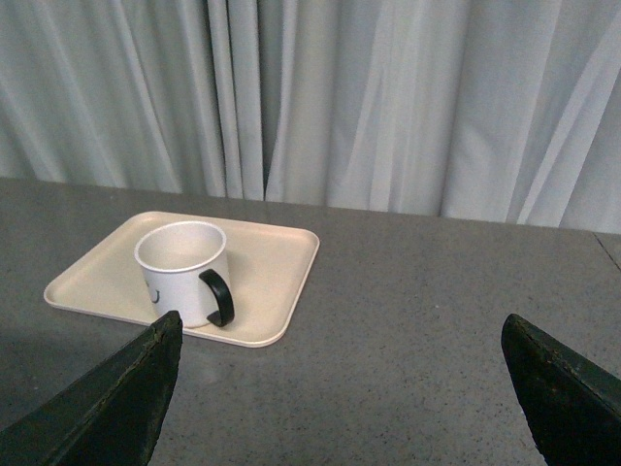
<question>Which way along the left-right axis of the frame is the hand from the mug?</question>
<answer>right</answer>
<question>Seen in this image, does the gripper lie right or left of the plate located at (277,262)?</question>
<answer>right</answer>
